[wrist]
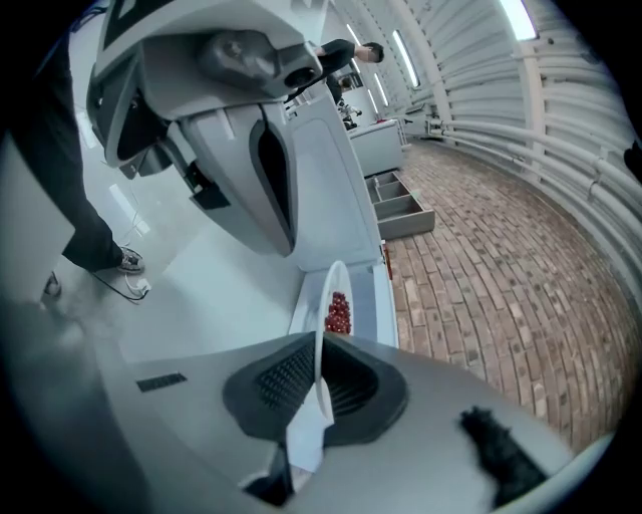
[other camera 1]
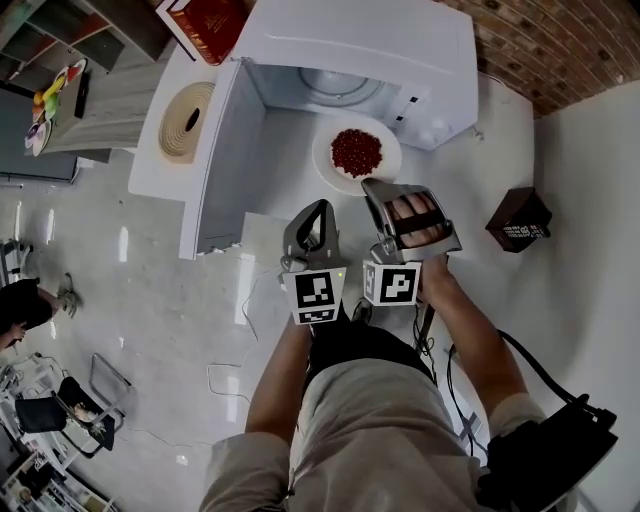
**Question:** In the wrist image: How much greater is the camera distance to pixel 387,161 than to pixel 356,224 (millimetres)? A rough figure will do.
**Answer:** 1218

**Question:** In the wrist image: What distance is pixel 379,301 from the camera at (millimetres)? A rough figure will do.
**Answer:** 287

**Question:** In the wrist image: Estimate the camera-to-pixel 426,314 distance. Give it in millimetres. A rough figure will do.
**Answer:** 495

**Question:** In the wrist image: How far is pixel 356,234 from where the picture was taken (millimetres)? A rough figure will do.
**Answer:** 319

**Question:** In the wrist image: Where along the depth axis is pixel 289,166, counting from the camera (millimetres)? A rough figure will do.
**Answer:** 99

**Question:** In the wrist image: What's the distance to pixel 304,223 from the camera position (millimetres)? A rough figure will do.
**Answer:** 326

